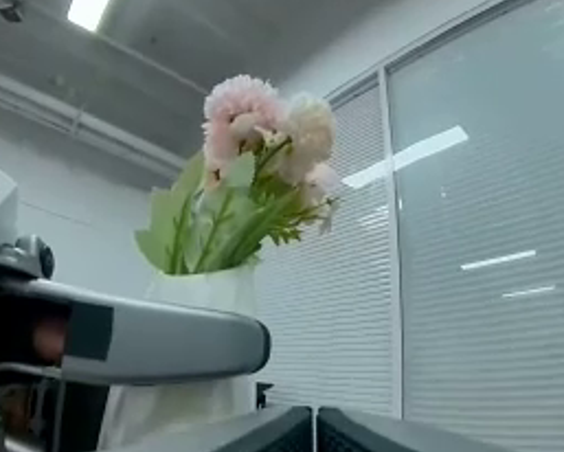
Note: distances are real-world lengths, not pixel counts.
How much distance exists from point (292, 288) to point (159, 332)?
3.901 ft

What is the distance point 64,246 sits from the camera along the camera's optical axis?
241.1 cm

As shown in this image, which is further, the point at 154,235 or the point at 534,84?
the point at 534,84

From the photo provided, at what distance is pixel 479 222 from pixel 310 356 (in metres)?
0.699

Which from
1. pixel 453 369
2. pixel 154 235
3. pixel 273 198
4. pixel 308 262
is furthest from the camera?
pixel 308 262

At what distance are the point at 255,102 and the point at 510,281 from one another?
764 millimetres

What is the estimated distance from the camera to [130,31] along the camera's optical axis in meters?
2.521

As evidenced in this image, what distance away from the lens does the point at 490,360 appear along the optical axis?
64.6 cm

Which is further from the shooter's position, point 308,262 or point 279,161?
point 308,262

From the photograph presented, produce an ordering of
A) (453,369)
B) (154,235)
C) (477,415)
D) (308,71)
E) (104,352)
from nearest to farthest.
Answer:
(104,352) < (154,235) < (477,415) < (453,369) < (308,71)

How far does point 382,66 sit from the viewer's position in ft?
4.234

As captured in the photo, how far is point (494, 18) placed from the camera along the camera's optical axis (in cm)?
94.9

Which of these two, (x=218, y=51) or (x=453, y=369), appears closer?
(x=453, y=369)

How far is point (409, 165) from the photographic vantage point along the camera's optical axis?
1043 millimetres

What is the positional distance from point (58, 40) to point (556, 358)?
3424 mm

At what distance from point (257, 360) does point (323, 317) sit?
1.025 metres

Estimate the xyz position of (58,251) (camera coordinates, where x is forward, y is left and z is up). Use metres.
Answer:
(2.372, 1.751, -0.174)

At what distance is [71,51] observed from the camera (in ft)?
7.531

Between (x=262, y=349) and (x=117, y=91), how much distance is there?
3.294 metres

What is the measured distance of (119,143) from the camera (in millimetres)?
2529

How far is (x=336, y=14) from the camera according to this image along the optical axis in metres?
1.805

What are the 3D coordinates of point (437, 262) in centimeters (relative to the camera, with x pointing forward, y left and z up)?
(84.7, -43.0, -9.8)

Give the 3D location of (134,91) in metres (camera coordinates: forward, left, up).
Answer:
(2.881, 1.362, 1.242)
